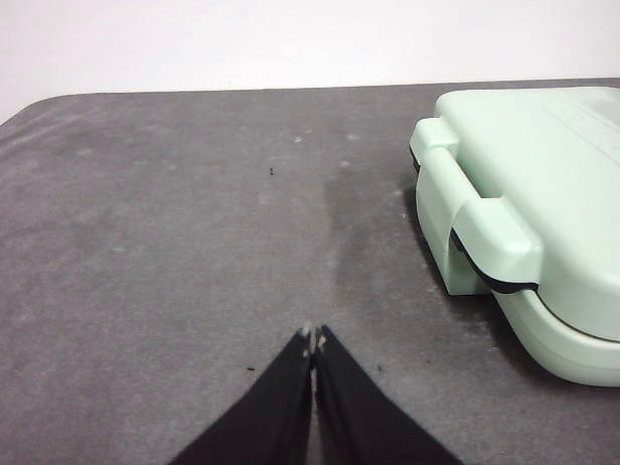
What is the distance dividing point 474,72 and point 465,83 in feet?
0.07

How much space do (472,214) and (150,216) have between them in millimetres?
271

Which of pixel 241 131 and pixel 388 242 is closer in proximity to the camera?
pixel 388 242

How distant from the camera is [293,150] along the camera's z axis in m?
0.50

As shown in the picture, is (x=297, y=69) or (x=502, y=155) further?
(x=297, y=69)

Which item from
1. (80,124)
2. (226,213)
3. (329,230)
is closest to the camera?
(329,230)

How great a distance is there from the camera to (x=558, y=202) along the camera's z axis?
0.23m

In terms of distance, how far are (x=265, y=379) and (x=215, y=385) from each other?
17.5 cm

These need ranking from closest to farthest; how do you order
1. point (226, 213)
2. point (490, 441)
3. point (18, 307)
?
point (490, 441) < point (18, 307) < point (226, 213)

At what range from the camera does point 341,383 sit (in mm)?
89

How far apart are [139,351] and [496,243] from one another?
0.21 meters

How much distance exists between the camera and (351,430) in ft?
0.24

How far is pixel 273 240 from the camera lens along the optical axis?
0.36 m

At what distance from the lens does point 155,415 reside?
0.24 m

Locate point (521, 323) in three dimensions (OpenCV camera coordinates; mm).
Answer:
(106, 46, 230)

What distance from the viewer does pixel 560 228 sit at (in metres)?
0.21

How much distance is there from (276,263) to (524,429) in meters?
0.19

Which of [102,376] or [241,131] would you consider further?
[241,131]

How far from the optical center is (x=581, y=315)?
0.20m

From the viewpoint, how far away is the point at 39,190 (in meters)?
0.44

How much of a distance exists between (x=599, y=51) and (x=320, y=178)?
0.53m

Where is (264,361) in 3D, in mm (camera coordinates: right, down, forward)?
(-26, 75, 265)

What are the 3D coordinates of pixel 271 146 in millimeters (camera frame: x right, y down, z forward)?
(-44, -97, 516)
